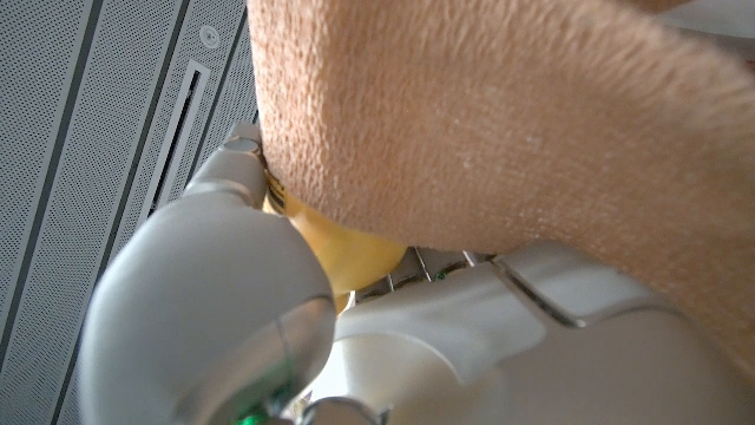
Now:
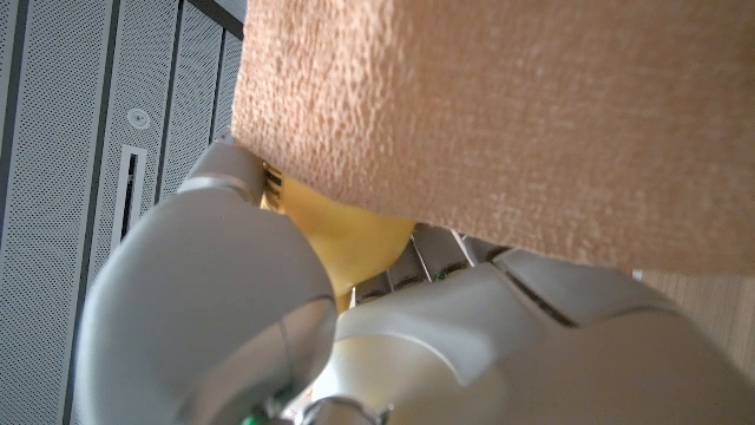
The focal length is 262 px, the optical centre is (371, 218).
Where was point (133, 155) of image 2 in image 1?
[197, 72]
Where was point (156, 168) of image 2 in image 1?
[215, 90]
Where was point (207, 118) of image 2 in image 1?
hidden
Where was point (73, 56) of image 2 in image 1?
out of view
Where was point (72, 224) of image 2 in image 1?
[132, 122]
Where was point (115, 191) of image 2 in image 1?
[174, 102]
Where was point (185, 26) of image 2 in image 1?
out of view
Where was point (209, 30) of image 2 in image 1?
out of view
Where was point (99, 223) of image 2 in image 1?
[155, 128]
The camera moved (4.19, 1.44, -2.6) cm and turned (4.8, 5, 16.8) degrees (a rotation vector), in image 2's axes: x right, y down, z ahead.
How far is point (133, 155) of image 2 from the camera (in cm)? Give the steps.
Match in image 1: (197, 72)
Lens distortion: small, but non-square pixels can throw off triangulation
Estimated depth ≈ 104.9 cm
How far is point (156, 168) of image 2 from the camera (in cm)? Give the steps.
Match in image 1: (215, 90)
Lens distortion: small, but non-square pixels can throw off triangulation
Estimated depth ≈ 112.0 cm
